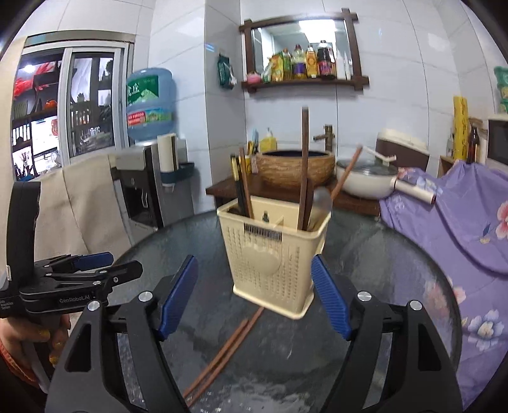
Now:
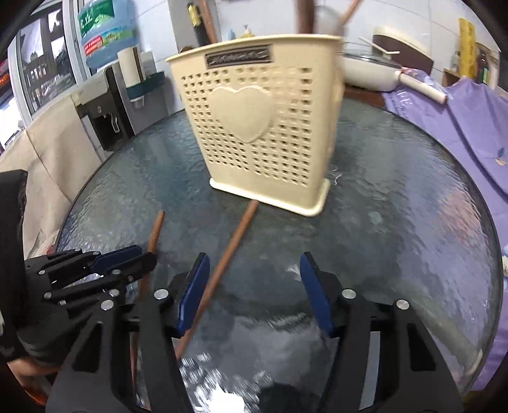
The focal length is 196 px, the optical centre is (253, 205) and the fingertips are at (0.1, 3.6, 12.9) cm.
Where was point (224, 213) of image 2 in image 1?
[239, 310]
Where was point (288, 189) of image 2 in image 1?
[284, 303]
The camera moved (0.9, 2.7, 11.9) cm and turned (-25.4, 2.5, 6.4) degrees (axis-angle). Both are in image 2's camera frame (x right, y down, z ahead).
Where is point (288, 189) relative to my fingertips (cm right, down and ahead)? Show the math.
Same point in image 1: (284, 303)
Lens distortion: too large to triangulate
Depth ≈ 17.6 cm
Right of the camera = (x - centre x) * depth / focal length = (288 - 253) * 17.6 / 196 = 3.1 cm
Down from the camera = (y - centre y) * depth / focal length = (189 - 205) * 17.6 / 196 = -1.4 cm
From the fingertips = (right, down, depth) - fingertips = (3.1, -1.4, 17.6) - (0.1, 3.6, 12.9) = (3.0, -5.0, 4.7) cm
If I closed now, would that point be between the fingertips? no
